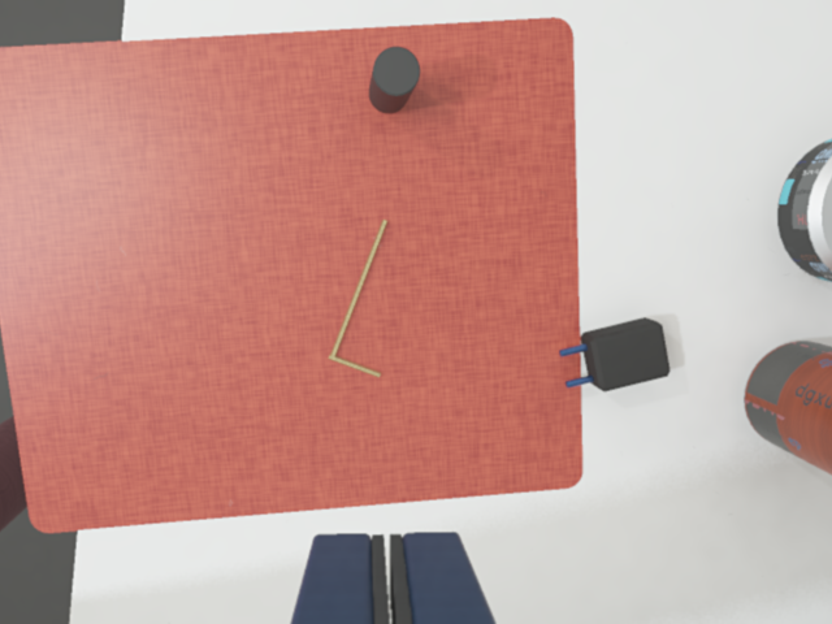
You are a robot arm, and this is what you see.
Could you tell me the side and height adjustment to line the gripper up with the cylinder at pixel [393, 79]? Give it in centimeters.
right by 1.1 cm, up by 11.2 cm
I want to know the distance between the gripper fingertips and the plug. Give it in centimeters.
29.7 cm
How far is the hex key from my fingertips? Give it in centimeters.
27.5 cm
